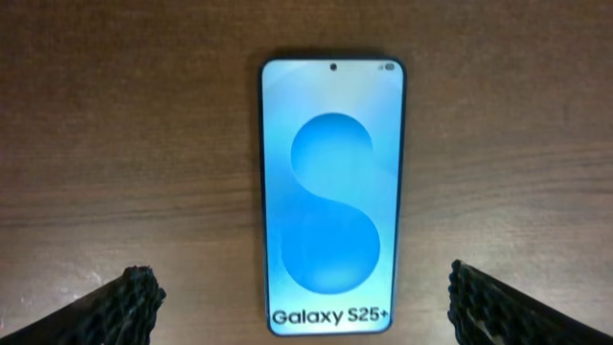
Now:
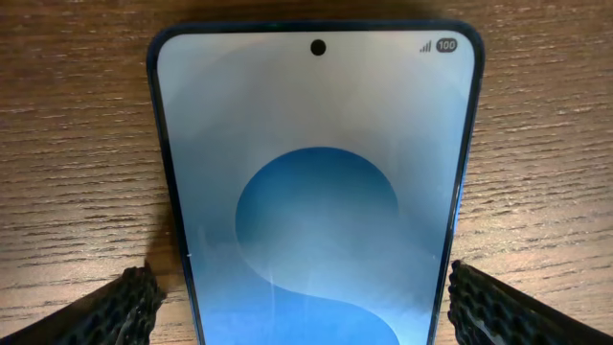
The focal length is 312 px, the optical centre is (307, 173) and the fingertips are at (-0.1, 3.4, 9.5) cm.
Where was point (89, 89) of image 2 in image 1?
[225, 86]
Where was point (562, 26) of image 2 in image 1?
[445, 62]
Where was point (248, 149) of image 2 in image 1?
[300, 114]
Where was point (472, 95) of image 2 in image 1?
[404, 90]
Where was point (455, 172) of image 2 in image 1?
[399, 127]
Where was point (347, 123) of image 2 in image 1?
[346, 102]
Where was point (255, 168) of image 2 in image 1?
[302, 123]
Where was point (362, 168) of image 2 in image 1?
[352, 123]
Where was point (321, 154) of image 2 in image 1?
[334, 117]
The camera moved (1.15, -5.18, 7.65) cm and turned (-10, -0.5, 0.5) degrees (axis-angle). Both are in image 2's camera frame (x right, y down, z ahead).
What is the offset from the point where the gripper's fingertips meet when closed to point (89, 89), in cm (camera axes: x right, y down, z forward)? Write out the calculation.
Same point in image 1: (225, 86)
Lens distortion: small
With the camera's turn undone = (225, 86) rotated by (10, 0.5, -0.5) degrees = (221, 25)
Disparity in x = 221 - 89 = 132 px
Pixels from centre = 221 - 307 = -86 px
Depth = (focal length * move right - pixels from centre * move ahead) / disparity = (312 * 1.15 - (-86) * 7.65) / 132 = (358.8 - (-657.9)) / 132 = 1016.7 / 132 = 7.7 cm
Right of the camera = (x - centre x) * depth / focal length = (89 - 307) * 7.7 / 312 = -5.4 cm
Down from the camera = (y - centre y) * depth / focal length = (89 - 173) * 7.7 / 312 = -2.1 cm
From the fingertips = (right, down, depth) - fingertips = (-5.4, -2.1, 7.7) - (-0.1, 3.4, 9.5) = (-5.3, -5.5, -1.8) cm
Between the fingers? no
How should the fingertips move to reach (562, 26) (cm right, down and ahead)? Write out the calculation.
Same point in image 1: (445, 62)
Lens distortion: small
With the camera's turn undone = (445, 62) rotated by (10, 0.5, -0.5) degrees = (459, -6)
Disparity in x = 459 - 562 = -103 px
Pixels from centre = 459 - 307 = 152 px
Depth = (focal length * move right - pixels from centre * move ahead) / disparity = (312 * 1.15 - 152 * 7.65) / (-103) = (358.8 - 1162.8) / (-103) = -804 / (-103) = 7.8 cm
Right of the camera = (x - centre x) * depth / focal length = (562 - 307) * 7.8 / 312 = 6.4 cm
Down from the camera = (y - centre y) * depth / focal length = (26 - 173) * 7.8 / 312 = -3.7 cm
From the fingertips = (right, down, depth) - fingertips = (6.4, -3.7, 7.8) - (-0.1, 3.4, 9.5) = (6.5, -7.1, -1.7) cm
Between the fingers? no
